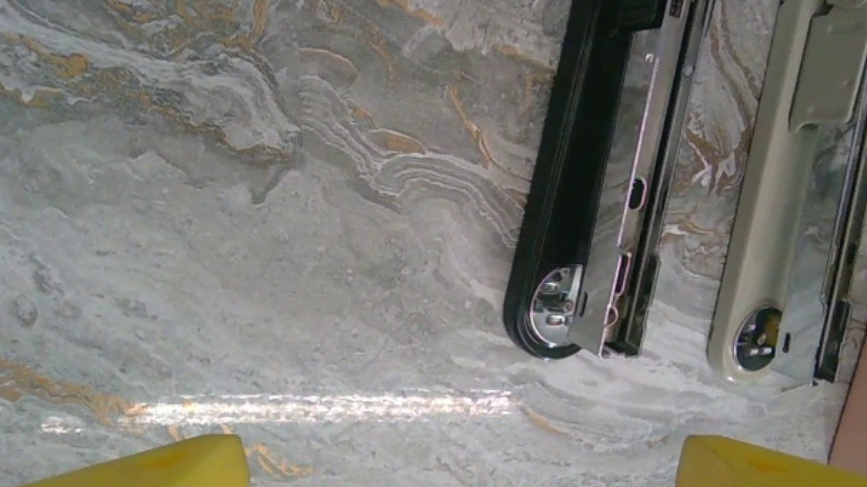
If the gripper moved right, as seen from its wrist camera, would that carry it toward the chrome channel at (619, 142)?
1) yes
2) no
=> 1
In a horizontally flipped copy of this photo, is the chrome channel at (619, 142) to the left or right of the pale grey bar at (764, 199)?
1) left
2) right
=> 2
